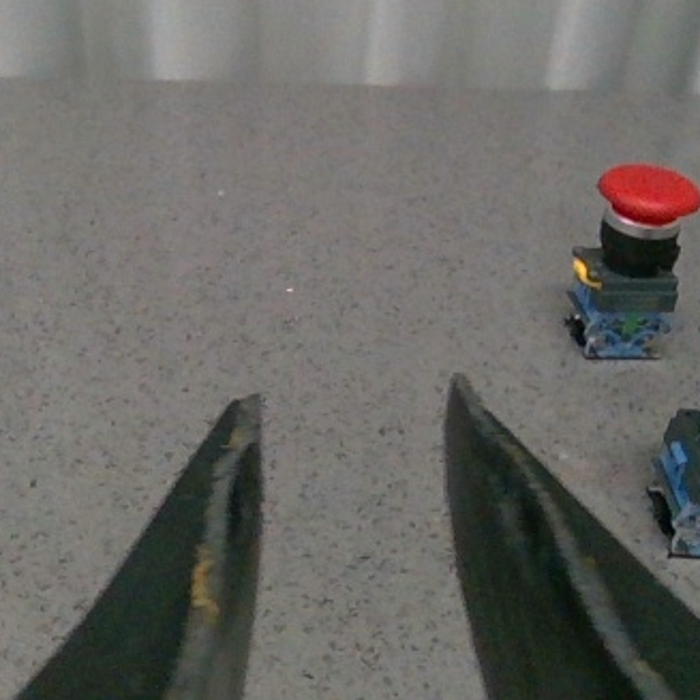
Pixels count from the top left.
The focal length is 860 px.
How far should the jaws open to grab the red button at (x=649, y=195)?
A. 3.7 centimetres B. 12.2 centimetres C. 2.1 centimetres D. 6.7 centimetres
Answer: A.
